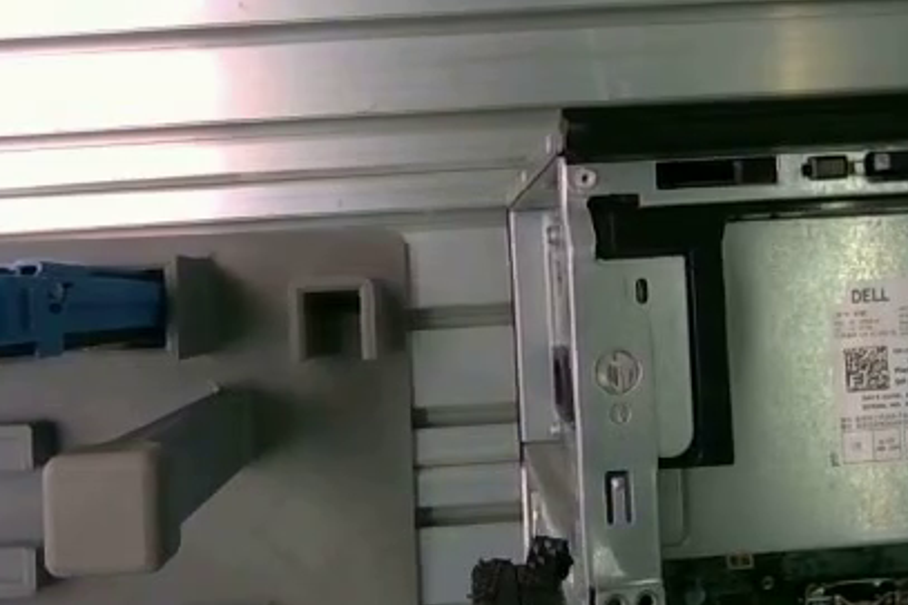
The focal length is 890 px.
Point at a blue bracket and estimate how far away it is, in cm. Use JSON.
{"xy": [25, 309], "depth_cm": 20.6}
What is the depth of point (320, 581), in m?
0.35
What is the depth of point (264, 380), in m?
0.35
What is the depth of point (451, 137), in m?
0.36
